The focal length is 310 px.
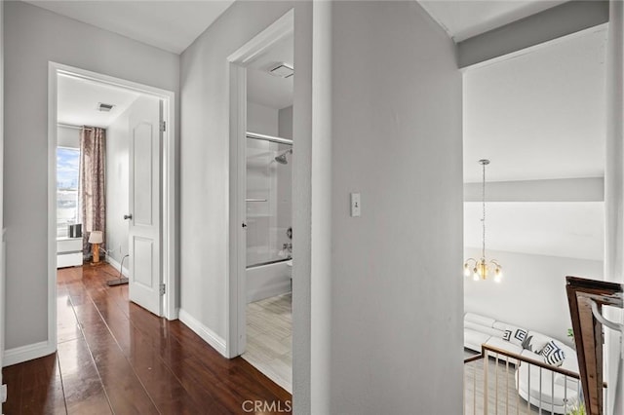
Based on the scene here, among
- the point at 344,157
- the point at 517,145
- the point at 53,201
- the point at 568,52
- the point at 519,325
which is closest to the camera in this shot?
the point at 344,157

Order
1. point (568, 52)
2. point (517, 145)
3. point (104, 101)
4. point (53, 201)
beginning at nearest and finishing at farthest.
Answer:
point (568, 52) → point (53, 201) → point (517, 145) → point (104, 101)

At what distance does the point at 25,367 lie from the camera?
2094mm

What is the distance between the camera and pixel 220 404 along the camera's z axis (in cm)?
175

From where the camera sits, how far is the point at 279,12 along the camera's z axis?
6.06 ft

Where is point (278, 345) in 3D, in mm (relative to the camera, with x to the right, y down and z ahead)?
(-274, 1123, 2508)

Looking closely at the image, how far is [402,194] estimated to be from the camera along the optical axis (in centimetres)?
166

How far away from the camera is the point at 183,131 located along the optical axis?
2.90 metres

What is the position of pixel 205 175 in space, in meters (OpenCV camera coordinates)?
(-0.89, -0.26, 2.56)

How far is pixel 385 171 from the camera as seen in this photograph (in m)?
1.55

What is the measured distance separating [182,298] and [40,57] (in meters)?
2.21

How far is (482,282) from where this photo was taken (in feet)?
24.0

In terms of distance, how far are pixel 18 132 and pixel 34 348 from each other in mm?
1549

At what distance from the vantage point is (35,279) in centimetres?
226

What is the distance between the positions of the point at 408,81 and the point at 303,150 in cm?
75

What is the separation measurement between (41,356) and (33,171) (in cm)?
134

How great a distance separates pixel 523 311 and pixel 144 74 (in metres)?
7.83

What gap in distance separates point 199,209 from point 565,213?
5.75 meters

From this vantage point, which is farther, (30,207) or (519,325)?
(519,325)

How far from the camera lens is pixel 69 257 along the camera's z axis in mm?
5160

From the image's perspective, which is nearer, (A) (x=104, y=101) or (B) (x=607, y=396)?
(B) (x=607, y=396)

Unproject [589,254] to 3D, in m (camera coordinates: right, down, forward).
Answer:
(5.04, 0.86, 5.60)

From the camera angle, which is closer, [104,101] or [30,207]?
[30,207]
